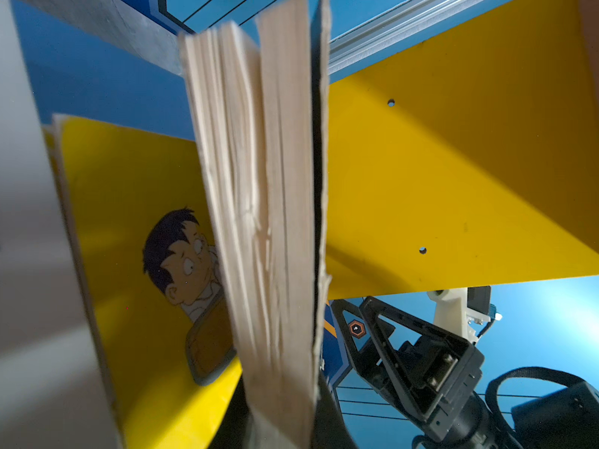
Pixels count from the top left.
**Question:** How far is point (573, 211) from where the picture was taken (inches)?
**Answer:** 8.0 in.

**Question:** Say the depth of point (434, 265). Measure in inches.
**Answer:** 9.4 in.

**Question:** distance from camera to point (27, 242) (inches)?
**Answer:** 2.4 in.

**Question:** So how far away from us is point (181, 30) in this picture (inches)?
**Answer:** 15.3 in.

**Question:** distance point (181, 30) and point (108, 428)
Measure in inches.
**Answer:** 19.3 in.

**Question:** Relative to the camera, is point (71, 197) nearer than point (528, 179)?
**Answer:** Yes.

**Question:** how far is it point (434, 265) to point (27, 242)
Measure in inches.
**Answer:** 10.4 in.

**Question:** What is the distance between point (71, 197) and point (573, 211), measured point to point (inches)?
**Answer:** 11.9 in.

